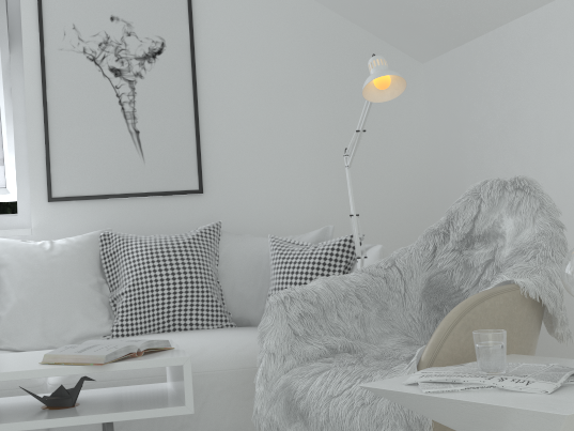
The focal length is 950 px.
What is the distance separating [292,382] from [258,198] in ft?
6.70

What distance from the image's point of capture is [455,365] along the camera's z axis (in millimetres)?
2136

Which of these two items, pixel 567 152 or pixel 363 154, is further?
pixel 363 154

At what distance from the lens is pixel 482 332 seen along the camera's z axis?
201cm

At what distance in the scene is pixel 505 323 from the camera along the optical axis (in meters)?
2.39

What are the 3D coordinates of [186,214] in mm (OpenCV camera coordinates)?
(-474, -5, 4448)

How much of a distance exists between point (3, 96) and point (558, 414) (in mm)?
3508

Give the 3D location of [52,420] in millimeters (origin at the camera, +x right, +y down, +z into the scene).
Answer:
(-637, 558, 2569)

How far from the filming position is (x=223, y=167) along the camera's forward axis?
4496 millimetres

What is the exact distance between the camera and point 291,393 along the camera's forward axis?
255 cm

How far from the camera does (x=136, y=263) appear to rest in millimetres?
3880

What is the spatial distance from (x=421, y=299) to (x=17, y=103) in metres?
2.38

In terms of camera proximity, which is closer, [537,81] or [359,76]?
[537,81]

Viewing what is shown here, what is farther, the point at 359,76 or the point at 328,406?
the point at 359,76

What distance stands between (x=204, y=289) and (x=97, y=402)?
3.68ft

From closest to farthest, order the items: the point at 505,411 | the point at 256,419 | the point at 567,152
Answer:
the point at 505,411, the point at 256,419, the point at 567,152

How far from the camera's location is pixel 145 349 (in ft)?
8.98

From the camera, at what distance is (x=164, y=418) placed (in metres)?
3.33

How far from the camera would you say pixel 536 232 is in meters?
2.71

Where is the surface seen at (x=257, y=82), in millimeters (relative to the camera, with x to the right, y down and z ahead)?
(-145, -639, 4547)

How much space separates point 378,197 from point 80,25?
165 centimetres

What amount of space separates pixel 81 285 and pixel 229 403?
0.84 metres

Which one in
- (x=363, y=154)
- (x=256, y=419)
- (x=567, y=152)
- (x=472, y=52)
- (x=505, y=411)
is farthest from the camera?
(x=363, y=154)
